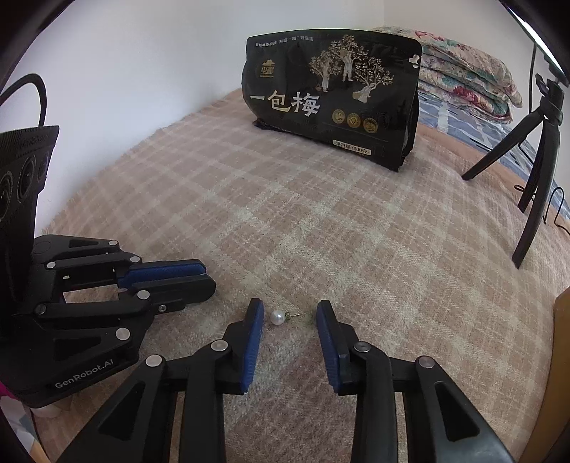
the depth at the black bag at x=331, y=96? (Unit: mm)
196 mm.
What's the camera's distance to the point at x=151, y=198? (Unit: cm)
20.1 cm.
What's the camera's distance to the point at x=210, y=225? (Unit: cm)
16.9 cm.
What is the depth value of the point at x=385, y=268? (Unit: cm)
13.5 cm.
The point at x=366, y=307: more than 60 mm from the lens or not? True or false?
True.
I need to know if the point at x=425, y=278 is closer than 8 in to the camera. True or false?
True.
